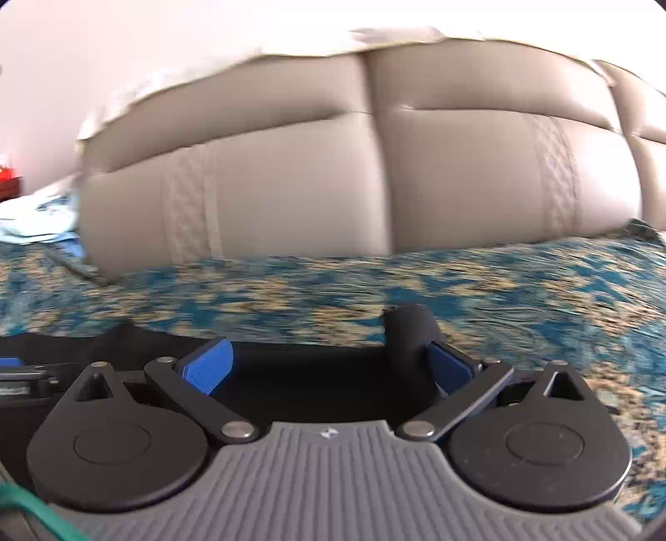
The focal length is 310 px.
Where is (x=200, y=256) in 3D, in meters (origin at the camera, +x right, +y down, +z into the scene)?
(-0.220, -0.010, 0.496)

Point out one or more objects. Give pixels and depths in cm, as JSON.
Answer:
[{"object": "patterned bedspread", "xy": [291, 287], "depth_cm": 35.3}]

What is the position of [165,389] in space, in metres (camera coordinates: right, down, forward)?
(-0.044, 0.034, 0.070)

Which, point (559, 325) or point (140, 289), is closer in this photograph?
point (559, 325)

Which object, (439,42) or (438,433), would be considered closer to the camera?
(438,433)

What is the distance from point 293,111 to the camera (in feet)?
1.672

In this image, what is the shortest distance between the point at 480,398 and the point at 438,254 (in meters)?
0.373

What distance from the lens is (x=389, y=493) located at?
1.53 inches

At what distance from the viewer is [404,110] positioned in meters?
0.497

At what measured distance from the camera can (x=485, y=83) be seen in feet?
1.509

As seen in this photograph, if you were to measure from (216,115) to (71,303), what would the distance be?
44.0 centimetres

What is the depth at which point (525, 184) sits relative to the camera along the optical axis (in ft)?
1.458

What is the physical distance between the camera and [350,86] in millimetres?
506

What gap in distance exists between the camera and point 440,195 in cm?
47.5

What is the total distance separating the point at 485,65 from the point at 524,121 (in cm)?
13.2

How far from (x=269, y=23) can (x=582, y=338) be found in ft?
2.507

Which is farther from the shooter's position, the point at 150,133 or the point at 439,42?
the point at 150,133

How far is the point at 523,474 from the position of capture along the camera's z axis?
3.7 cm
